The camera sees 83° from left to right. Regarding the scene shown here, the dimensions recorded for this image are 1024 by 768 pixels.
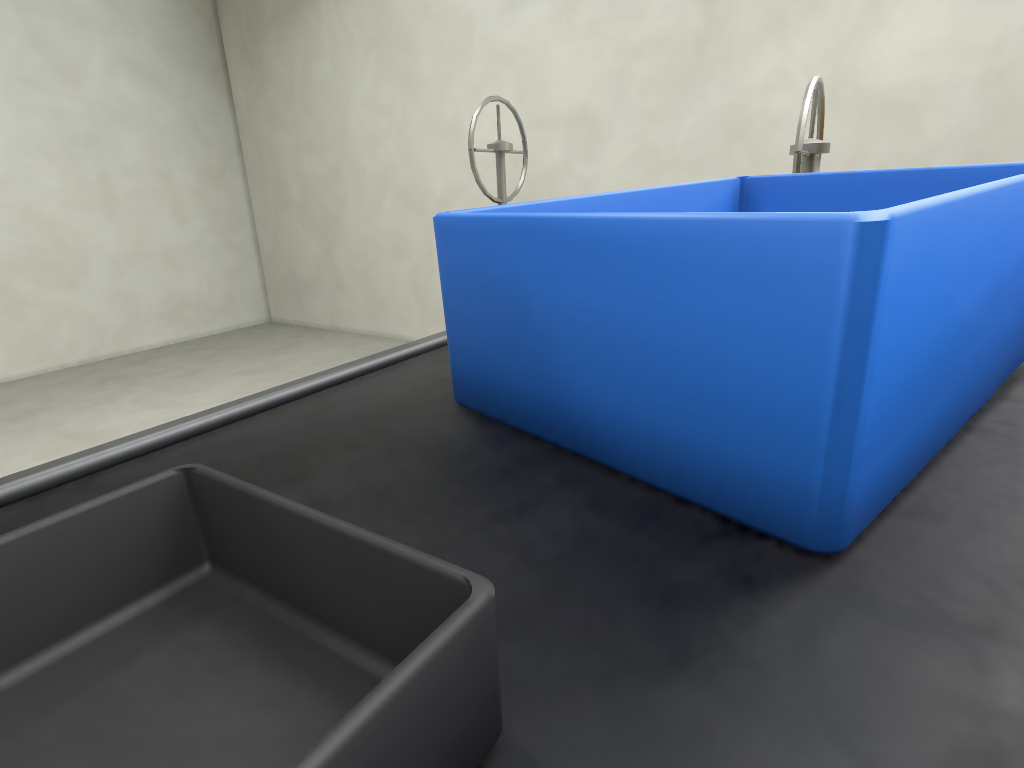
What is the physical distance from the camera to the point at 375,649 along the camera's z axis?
0.718ft

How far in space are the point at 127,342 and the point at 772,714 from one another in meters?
5.01

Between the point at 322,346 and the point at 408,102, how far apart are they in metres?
1.78

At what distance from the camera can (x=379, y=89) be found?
12.430 ft

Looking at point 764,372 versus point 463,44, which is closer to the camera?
point 764,372

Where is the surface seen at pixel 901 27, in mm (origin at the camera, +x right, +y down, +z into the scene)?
(1542, -1411, 2281)

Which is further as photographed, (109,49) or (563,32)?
(109,49)

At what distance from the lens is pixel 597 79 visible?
9.817 ft

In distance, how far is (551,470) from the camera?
376 mm

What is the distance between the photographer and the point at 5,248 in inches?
141.63

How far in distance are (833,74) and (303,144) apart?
3.52 m

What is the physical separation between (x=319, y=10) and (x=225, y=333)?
2535 millimetres

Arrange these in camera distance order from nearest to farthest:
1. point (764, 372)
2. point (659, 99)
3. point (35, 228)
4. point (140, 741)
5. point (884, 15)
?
1. point (140, 741)
2. point (764, 372)
3. point (884, 15)
4. point (659, 99)
5. point (35, 228)

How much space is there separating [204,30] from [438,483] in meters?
5.39

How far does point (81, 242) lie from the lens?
12.876 ft

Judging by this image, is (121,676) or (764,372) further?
(764,372)

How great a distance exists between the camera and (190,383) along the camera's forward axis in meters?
3.50

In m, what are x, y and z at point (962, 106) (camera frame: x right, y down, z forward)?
(1.758, -1.083, 2.249)

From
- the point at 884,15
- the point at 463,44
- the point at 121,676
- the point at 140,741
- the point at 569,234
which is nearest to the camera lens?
the point at 140,741

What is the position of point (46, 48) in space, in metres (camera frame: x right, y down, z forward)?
(-2.928, -2.110, 3.625)

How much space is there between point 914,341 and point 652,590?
0.558 feet

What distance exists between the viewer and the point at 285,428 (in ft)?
1.52

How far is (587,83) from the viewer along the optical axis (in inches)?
119.16
